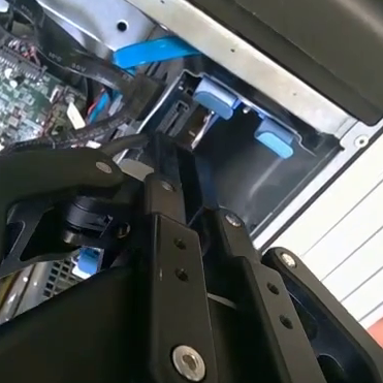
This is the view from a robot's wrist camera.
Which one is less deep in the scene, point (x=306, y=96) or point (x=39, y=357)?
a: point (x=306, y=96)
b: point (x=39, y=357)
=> b
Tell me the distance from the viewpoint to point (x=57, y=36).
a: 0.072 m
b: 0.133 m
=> b
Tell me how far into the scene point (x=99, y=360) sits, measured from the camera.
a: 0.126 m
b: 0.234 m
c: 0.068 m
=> c
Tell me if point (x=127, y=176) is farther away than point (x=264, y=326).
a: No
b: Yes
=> b
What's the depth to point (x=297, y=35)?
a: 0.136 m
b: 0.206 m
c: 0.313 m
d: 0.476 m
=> a
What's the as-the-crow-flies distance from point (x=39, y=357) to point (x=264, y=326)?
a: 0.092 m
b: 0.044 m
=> b
